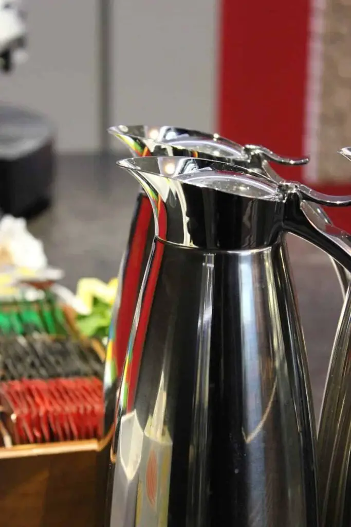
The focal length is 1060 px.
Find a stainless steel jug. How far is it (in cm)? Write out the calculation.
Position in the image: (146, 224)
Edges: (106, 428), (200, 133)
Span in the image = √((200 - 106)² + (428 - 133)²) = 310 px
True span ≈ 21.7 cm
Distance = focal length · true span / span in the image = 1060 · 21.7 / 310 = 74.2 cm
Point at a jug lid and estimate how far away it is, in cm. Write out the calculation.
Position in the image: (209, 201)
Edges: (117, 163), (280, 224)
Span in the image = √((280 - 117)² + (224 - 163)²) = 174 px
True span ≈ 10.0 cm
Distance = focal length · true span / span in the image = 1060 · 10.0 / 174 = 60.9 cm
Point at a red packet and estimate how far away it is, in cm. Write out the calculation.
Position in the image: (68, 409)
Edges: (59, 379), (75, 439)
Span in the image = √((75 - 59)² + (439 - 379)²) = 62 px
True span ≈ 4.9 cm
Distance = focal length · true span / span in the image = 1060 · 4.9 / 62 = 83.8 cm
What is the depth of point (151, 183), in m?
0.621
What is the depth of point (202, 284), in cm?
61.1
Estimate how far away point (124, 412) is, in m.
0.644
